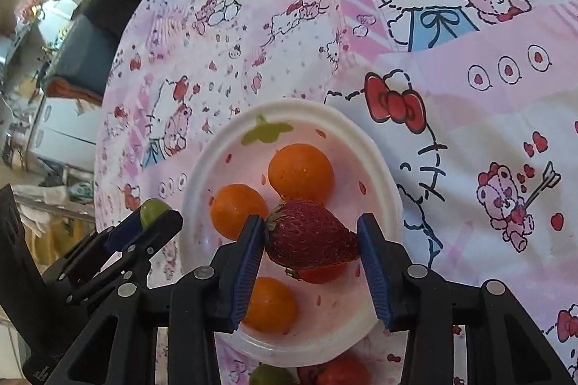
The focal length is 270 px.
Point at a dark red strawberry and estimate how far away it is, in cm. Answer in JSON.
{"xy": [305, 236], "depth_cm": 11.7}
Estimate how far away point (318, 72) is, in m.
0.20
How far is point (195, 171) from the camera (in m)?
0.24
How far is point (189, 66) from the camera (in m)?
0.32
